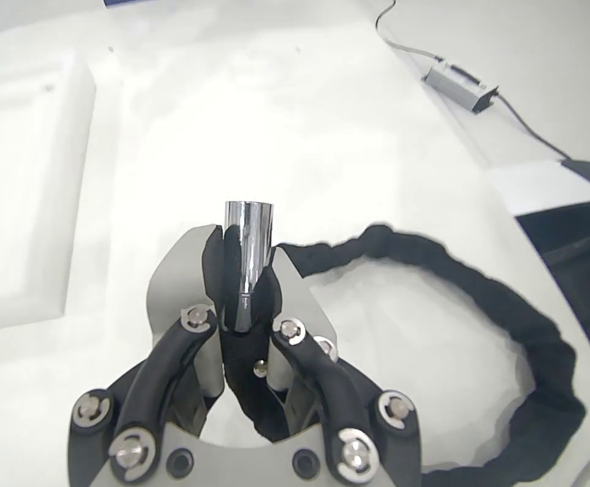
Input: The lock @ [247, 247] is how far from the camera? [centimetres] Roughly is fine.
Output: 12 cm or so.
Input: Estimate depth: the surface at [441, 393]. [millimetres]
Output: It's 190 mm away.
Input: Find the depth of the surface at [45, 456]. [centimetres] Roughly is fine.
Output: Close to 15 cm.
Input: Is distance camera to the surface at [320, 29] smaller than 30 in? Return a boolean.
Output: true
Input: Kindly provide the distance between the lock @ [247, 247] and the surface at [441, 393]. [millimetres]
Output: About 160 mm apart.
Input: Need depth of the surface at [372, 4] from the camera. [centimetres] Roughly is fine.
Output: 179 cm, roughly.
